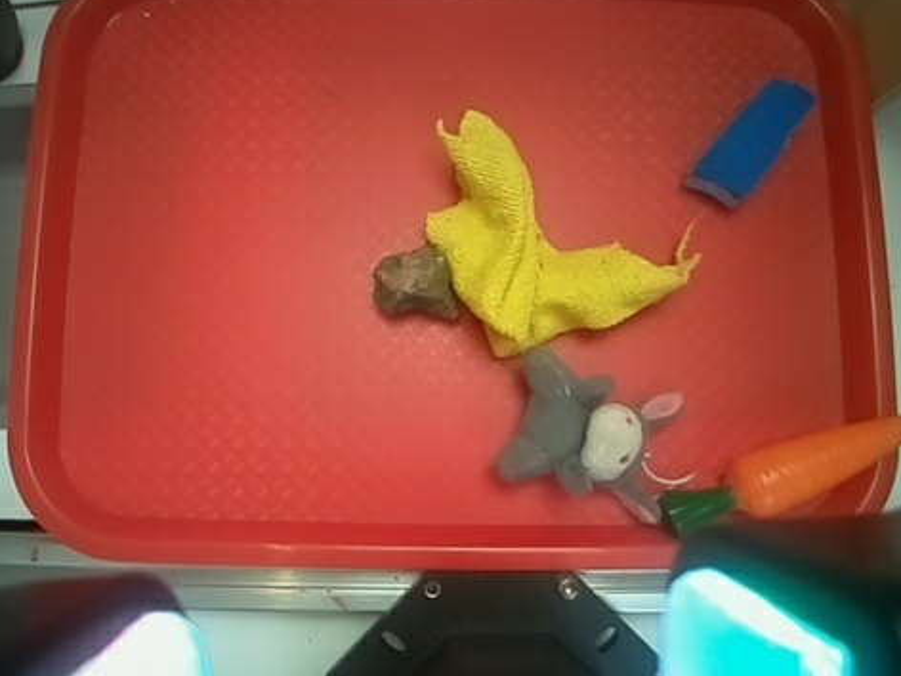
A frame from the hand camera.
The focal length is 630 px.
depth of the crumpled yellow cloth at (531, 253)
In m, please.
I'd estimate 0.27 m.
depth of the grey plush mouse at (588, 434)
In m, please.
I'd estimate 0.26 m.
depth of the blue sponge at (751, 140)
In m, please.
I'd estimate 0.29 m.
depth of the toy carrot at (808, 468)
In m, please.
I'd estimate 0.27 m.
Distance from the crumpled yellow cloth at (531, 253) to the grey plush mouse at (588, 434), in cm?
Straight line: 8 cm.
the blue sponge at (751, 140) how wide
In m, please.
Around 0.03 m across.
